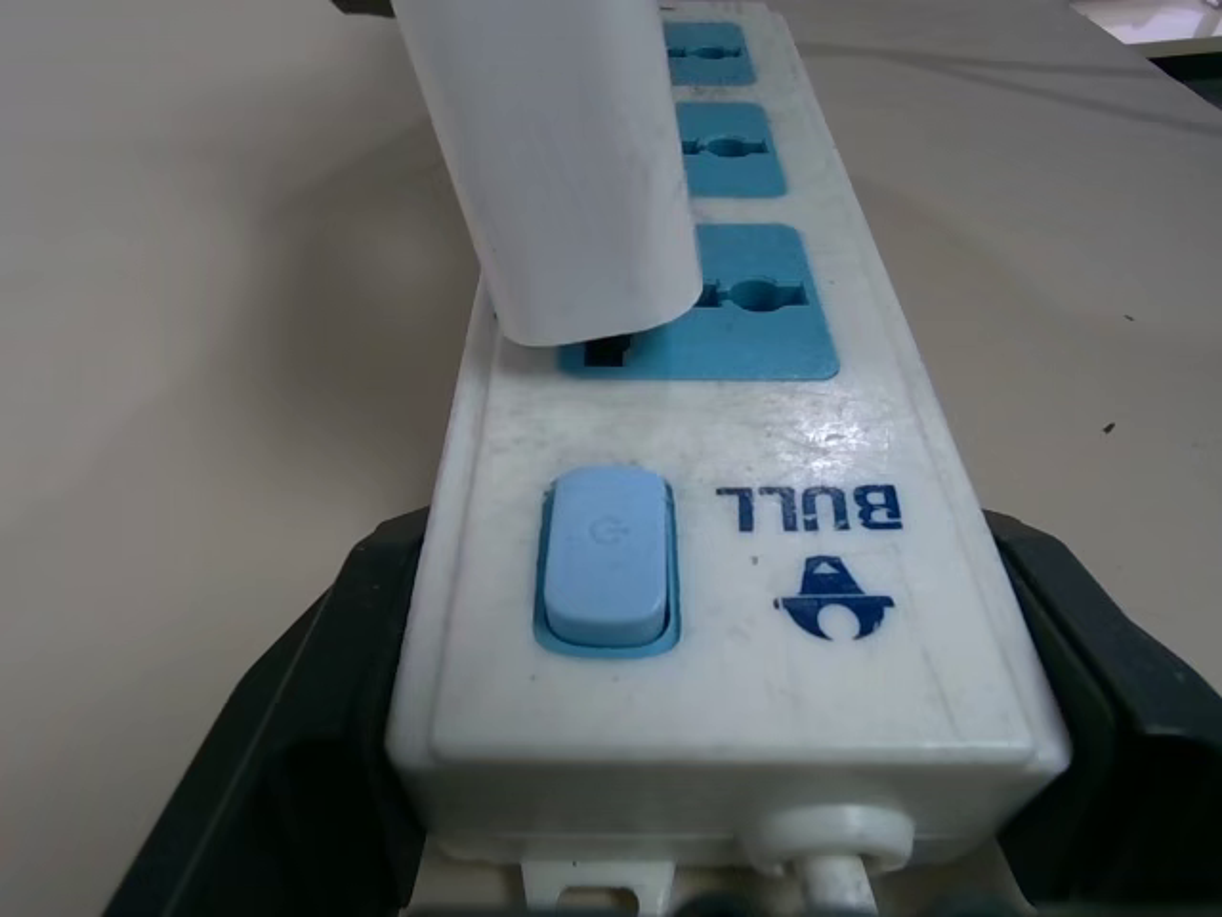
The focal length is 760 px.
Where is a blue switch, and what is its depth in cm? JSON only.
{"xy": [608, 597], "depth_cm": 6.5}
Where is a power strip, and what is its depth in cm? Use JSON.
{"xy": [846, 698], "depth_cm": 6.2}
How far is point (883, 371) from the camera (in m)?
0.09
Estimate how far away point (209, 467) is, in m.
0.13
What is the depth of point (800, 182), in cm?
11.7
